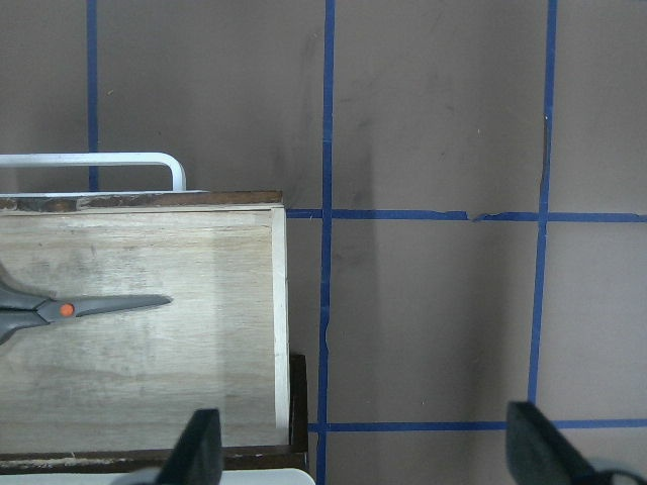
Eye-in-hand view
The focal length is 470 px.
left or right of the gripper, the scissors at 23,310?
left

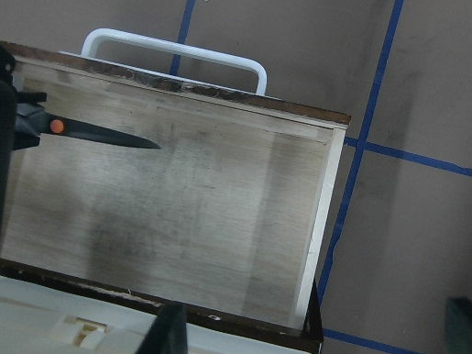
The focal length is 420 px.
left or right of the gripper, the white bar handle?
left

